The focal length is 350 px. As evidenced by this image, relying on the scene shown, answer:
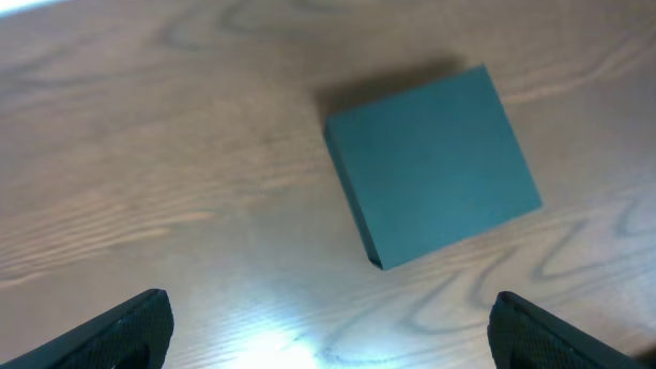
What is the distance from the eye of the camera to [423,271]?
1.524 ft

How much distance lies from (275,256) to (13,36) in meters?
0.463

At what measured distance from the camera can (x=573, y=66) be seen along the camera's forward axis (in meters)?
0.510

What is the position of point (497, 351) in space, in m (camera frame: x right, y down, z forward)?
(0.045, 0.044, 0.091)

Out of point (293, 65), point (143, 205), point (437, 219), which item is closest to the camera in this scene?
point (437, 219)

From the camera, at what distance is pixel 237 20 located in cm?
48.8

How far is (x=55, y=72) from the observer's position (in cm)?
46.4

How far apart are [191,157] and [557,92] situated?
20.80 inches

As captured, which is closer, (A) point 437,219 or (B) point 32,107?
(A) point 437,219

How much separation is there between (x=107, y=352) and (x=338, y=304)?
0.407m

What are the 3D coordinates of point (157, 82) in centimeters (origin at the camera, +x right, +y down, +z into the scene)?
(-23.2, -13.9, 47.1)

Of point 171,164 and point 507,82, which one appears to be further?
point 507,82

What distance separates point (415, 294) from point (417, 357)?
0.266 ft

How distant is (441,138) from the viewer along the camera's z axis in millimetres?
397

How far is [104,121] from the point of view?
0.461 metres

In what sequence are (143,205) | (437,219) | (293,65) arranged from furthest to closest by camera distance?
(293,65), (143,205), (437,219)

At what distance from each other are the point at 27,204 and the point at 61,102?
0.141 m

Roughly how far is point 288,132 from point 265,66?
98 mm

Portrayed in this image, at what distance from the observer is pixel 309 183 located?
468 mm

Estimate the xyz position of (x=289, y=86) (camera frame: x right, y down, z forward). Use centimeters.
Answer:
(-5.3, -13.6, 48.2)

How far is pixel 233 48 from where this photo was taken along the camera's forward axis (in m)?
0.483

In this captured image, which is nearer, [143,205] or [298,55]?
[143,205]

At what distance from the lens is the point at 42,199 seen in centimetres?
44.5
